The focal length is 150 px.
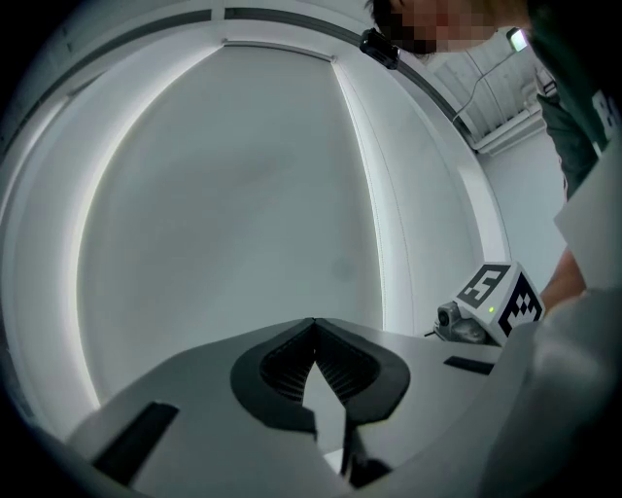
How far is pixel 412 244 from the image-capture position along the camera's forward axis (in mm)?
262

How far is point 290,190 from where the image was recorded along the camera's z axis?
0.300 metres

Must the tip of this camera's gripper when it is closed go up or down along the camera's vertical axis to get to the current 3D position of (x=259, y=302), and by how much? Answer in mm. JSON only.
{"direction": "down", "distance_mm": 47}

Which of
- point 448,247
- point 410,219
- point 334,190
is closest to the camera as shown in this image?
point 448,247

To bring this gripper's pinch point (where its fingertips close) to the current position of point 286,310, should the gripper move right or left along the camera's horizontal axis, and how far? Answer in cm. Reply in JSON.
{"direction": "left", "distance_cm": 5.9}

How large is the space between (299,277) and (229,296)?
0.444ft

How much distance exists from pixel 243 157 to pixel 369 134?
1.184 feet

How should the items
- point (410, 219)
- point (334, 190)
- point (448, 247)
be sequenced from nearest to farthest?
point (448, 247), point (410, 219), point (334, 190)

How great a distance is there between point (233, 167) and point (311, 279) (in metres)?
0.289

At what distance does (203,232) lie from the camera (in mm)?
235

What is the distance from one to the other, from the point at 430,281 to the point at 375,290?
12.3 centimetres

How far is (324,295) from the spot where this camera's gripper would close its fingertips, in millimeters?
184

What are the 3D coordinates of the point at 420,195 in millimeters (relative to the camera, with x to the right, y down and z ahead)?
(212, -106, 244)

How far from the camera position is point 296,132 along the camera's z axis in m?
0.336

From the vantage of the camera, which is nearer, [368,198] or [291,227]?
[291,227]

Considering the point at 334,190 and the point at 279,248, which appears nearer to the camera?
the point at 279,248

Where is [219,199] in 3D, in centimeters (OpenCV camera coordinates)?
(-18.4, -9.6, 25.2)

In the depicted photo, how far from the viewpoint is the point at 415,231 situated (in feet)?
0.839

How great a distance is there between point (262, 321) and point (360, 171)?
0.436 m

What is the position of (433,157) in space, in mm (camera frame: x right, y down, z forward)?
(233, -177, 208)

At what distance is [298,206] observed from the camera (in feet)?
0.982

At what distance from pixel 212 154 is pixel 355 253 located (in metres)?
0.395

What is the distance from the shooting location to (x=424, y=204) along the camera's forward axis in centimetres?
23.7

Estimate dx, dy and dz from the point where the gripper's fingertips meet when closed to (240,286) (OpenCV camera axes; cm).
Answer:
(-14.0, 1.6, 13.7)

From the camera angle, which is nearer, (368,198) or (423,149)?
(423,149)

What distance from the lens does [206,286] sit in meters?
0.228

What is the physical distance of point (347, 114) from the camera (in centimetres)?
42.7
